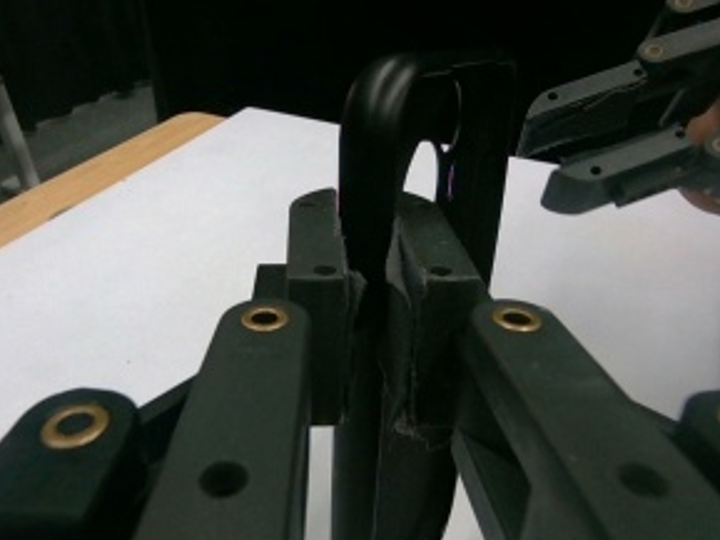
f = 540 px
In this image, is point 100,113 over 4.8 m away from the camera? No.
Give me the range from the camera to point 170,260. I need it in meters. Looks like 0.388 m.
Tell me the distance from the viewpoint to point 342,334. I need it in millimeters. 87 mm, roughly.
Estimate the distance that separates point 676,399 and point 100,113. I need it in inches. Straight line: 96.4 in.
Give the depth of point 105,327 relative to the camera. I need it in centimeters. About 33.1 cm from the camera.
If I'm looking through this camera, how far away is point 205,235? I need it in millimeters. 414 mm or so.
